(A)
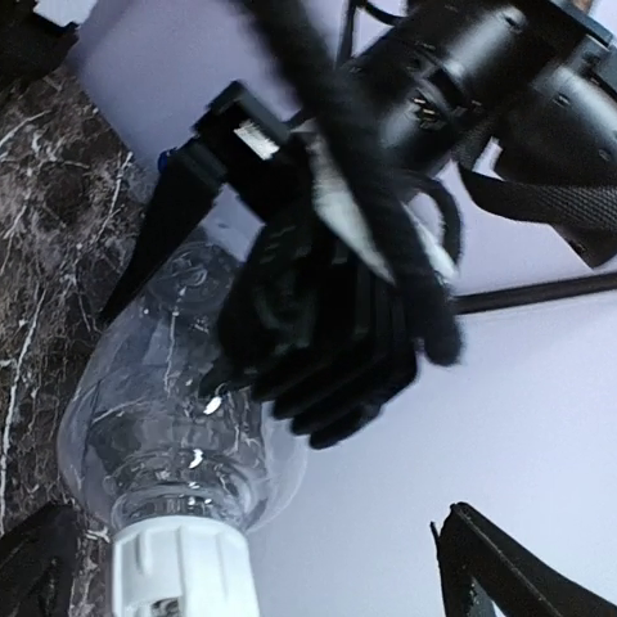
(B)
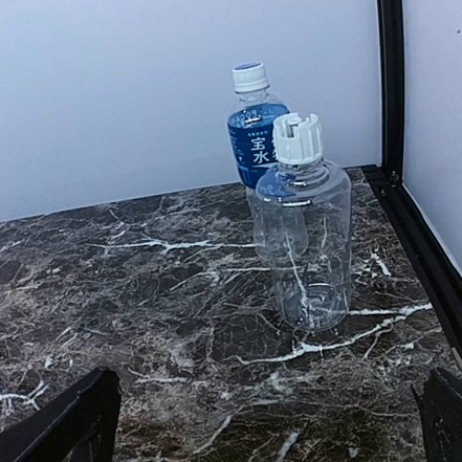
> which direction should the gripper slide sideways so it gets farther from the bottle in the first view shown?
Right.
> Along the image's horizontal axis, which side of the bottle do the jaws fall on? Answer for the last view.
Left.
